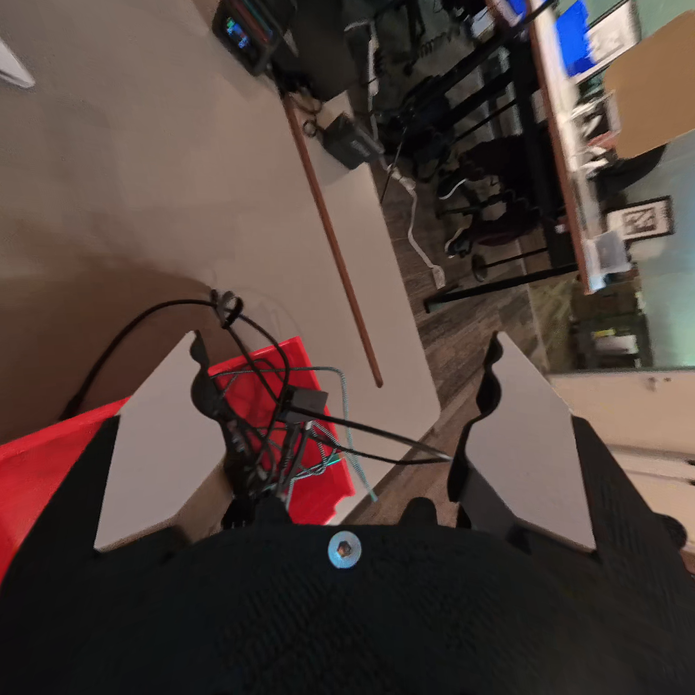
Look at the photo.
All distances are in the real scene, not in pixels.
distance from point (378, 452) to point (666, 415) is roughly 406 centimetres
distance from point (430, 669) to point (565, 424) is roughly 7 centimetres
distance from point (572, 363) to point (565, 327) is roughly 56 centimetres
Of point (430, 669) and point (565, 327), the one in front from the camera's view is point (430, 669).
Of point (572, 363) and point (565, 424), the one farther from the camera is point (572, 363).
